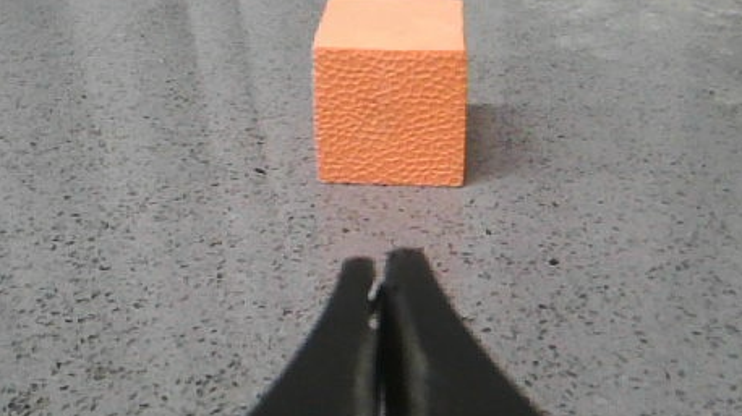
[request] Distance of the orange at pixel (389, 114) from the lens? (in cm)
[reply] 30.7 cm
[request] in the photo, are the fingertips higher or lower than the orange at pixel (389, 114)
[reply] lower
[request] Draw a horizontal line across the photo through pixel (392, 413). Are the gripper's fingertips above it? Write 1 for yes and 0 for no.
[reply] 1
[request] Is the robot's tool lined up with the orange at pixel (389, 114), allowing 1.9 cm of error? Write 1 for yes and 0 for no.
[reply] 0
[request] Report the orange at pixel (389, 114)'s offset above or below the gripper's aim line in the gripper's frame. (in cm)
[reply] 4.3 cm down
